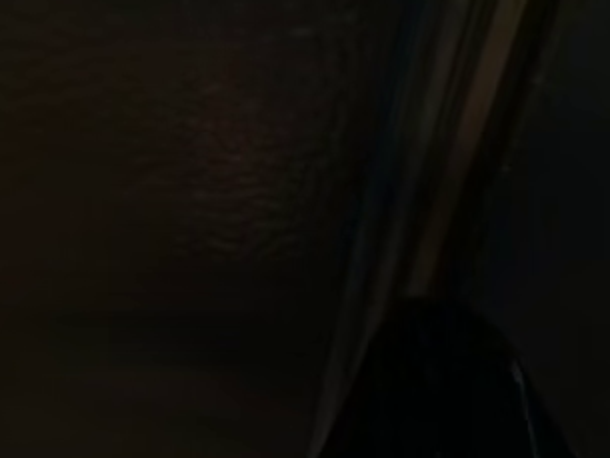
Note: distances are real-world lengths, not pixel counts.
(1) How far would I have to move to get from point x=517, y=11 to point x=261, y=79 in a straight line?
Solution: Around 3.5cm.
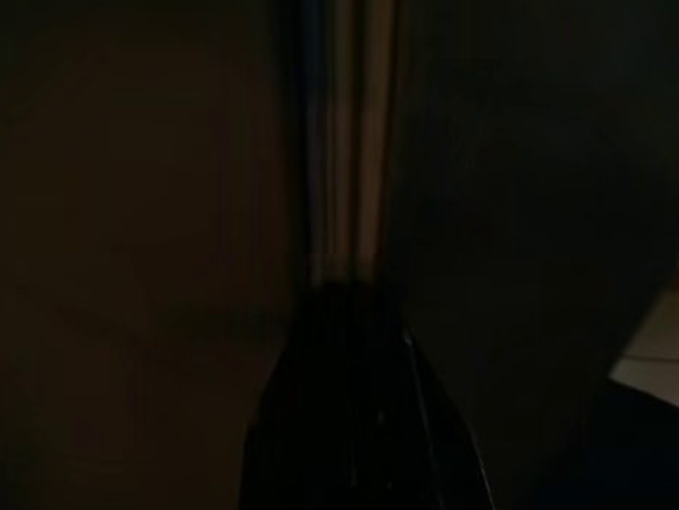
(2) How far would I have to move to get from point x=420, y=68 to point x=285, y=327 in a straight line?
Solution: Around 4.5cm.
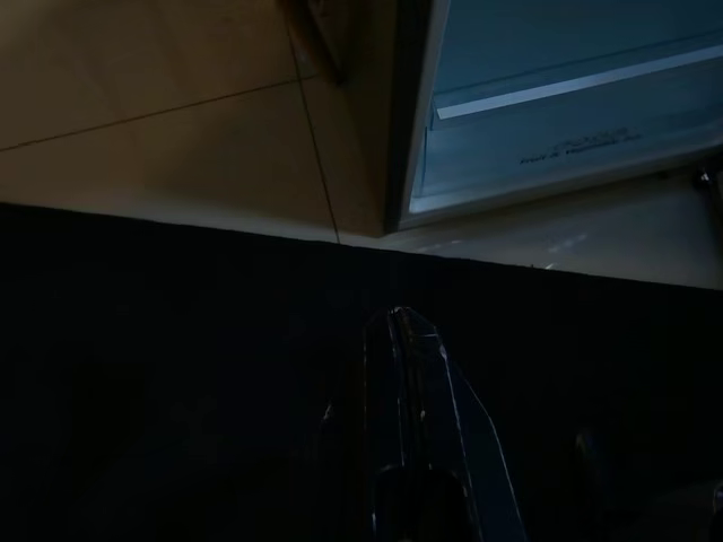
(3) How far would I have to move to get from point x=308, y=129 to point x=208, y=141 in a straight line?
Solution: Around 17.6cm.
